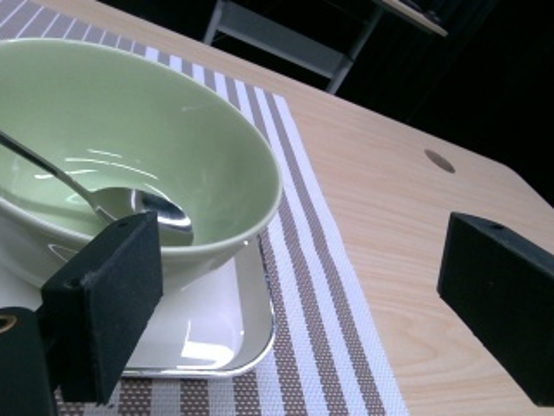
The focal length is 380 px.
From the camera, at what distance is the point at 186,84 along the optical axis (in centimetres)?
18.7

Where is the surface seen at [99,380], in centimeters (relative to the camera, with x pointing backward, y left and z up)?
(-6.3, 3.0, -2.9)

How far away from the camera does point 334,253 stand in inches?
10.04

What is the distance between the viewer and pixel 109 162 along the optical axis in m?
0.19

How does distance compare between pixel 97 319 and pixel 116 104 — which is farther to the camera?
pixel 116 104

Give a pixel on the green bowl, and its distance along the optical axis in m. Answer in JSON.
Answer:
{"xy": [101, 148], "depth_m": 0.186}

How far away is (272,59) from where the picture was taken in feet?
7.89

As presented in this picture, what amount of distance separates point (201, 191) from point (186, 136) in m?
0.03

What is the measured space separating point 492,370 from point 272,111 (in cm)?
28.4

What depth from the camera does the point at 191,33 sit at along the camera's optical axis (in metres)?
2.18

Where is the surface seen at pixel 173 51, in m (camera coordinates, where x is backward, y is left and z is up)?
(-0.381, 0.105, 0.160)

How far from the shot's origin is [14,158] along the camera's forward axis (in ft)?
0.52

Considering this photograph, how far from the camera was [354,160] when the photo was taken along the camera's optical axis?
0.39 metres

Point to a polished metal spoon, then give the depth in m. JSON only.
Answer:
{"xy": [122, 203], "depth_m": 0.167}

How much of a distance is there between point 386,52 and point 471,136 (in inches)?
40.62

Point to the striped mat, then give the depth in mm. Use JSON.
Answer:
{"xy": [324, 345], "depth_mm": 195}

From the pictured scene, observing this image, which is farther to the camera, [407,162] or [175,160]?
[407,162]

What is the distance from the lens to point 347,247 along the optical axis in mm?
269

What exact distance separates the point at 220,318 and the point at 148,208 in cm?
6.1

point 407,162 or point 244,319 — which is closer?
point 244,319
